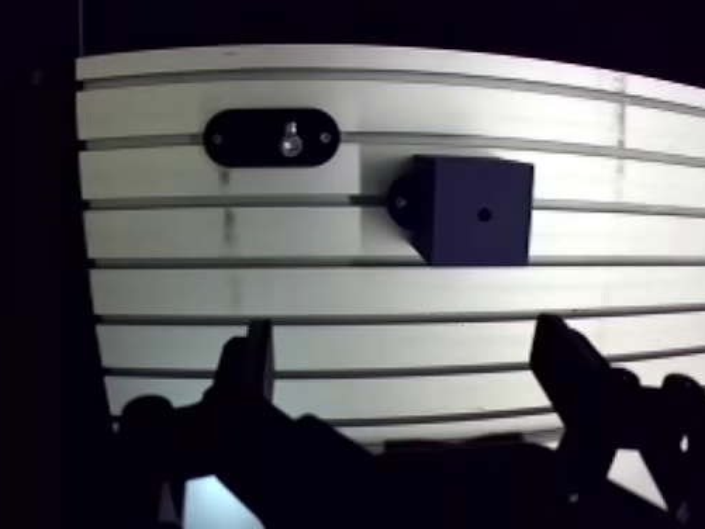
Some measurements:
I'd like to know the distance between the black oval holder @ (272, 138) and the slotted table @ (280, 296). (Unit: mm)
129 mm
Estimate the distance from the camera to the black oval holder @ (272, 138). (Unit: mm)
399 mm
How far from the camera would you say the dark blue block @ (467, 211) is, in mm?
366 mm
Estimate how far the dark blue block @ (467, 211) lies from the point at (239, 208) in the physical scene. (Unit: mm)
177 mm
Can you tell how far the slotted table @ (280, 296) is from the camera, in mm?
442 mm
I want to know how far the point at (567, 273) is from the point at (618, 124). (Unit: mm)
144 mm
